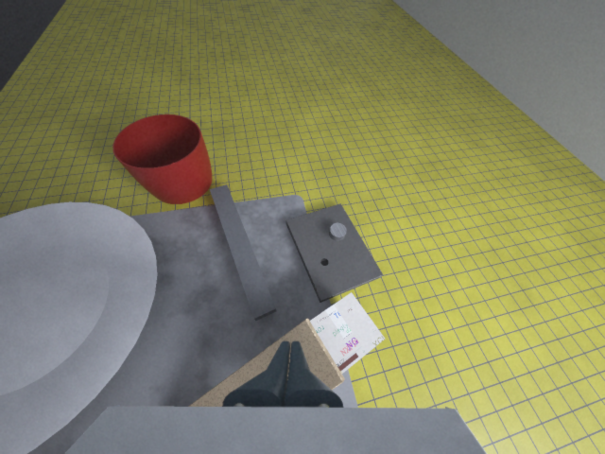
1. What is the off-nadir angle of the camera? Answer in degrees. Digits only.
31
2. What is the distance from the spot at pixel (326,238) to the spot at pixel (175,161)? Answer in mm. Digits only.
232
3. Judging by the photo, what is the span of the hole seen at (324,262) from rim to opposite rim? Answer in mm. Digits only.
9
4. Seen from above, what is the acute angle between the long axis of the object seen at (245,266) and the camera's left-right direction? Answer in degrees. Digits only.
65
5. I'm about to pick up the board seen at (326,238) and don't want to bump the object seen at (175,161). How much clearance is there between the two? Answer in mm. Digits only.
112
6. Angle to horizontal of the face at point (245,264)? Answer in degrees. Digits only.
0
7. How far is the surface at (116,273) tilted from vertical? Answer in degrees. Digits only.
71
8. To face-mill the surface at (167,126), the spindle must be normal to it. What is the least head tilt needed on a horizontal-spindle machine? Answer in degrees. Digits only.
1
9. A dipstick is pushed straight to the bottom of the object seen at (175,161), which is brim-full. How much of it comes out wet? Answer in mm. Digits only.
60
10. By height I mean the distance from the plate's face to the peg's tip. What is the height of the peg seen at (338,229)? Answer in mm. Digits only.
9
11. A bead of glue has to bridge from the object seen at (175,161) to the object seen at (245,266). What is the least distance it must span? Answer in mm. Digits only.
9
